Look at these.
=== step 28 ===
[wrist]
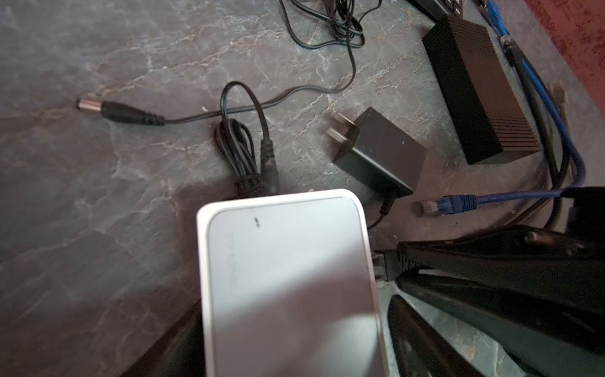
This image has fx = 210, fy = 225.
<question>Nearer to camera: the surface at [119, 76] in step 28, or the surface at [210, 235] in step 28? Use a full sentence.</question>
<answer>Measured from the camera, the closer of the surface at [119, 76] in step 28 and the surface at [210, 235] in step 28 is the surface at [210, 235] in step 28.</answer>
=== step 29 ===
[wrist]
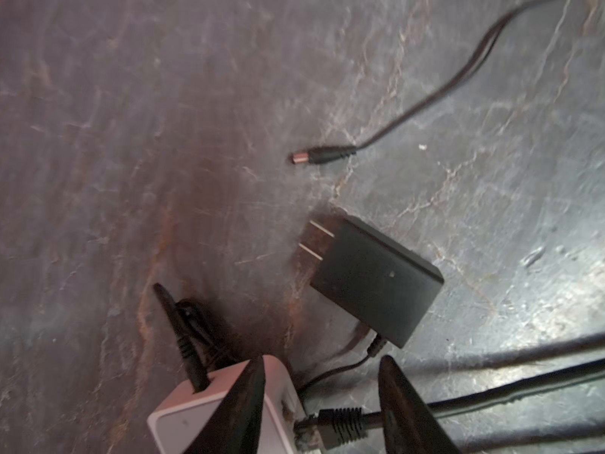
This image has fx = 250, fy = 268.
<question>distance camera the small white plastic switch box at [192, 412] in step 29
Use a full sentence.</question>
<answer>Judging by eye, the small white plastic switch box at [192, 412] in step 29 is 13.1 cm from the camera.</answer>
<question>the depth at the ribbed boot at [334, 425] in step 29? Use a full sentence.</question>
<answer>The depth of the ribbed boot at [334, 425] in step 29 is 12.1 cm.</answer>
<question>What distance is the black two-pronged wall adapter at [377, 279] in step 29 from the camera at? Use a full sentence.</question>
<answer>From the lens, the black two-pronged wall adapter at [377, 279] in step 29 is about 10.9 cm away.</answer>
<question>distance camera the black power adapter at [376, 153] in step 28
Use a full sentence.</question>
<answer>The estimated depth of the black power adapter at [376, 153] in step 28 from the camera is 12.9 cm.</answer>
